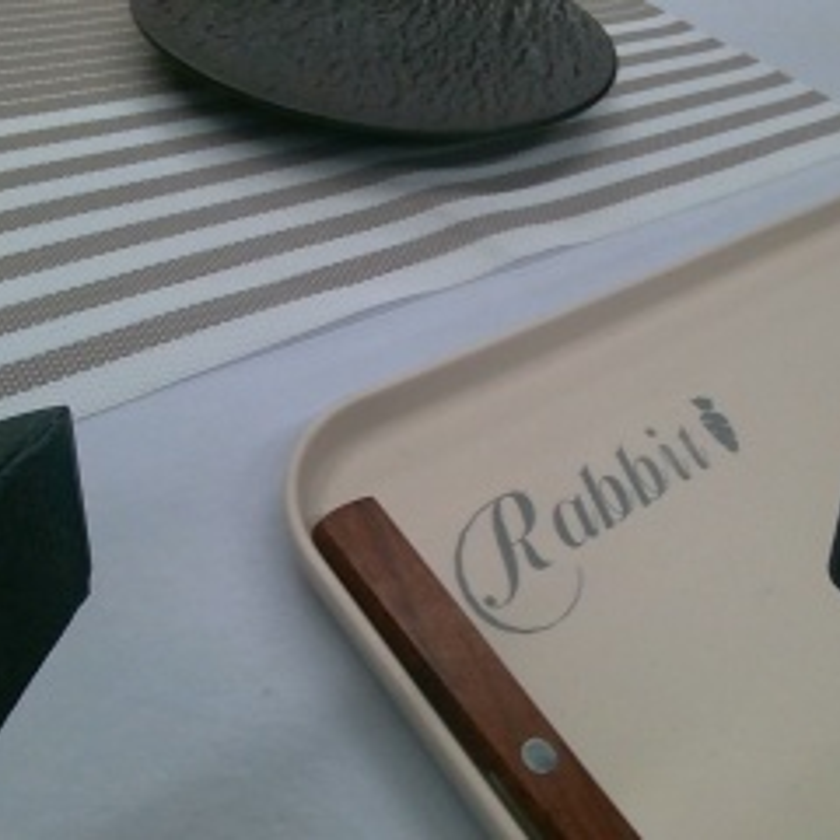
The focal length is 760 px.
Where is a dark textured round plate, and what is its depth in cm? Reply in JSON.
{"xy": [418, 68], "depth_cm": 32.7}
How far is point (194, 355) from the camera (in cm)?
20.5
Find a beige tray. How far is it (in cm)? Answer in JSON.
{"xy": [750, 719], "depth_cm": 15.6}
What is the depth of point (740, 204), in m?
0.304
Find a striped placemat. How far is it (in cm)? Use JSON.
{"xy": [64, 232], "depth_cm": 23.3}
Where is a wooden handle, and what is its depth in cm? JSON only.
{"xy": [516, 743], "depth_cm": 13.2}
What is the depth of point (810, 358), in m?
0.237
